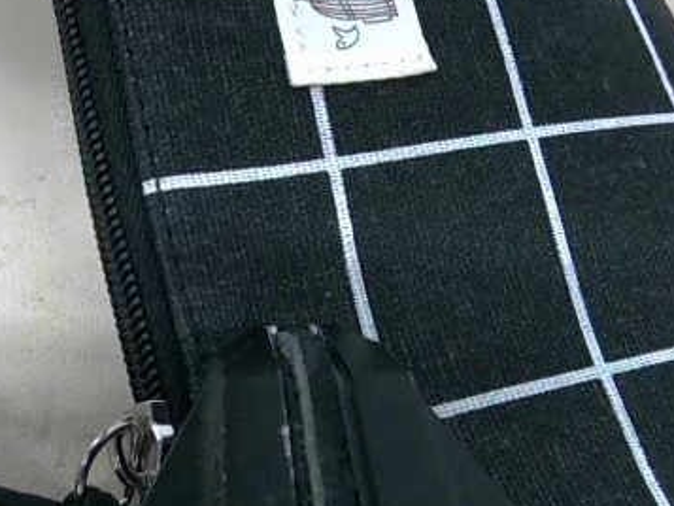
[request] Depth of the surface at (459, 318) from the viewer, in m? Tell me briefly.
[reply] I'd say 0.11 meters.
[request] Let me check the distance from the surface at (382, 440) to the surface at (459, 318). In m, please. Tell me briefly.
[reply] ~0.05 meters
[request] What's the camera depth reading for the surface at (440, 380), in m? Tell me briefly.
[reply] Estimated at 0.11 meters.
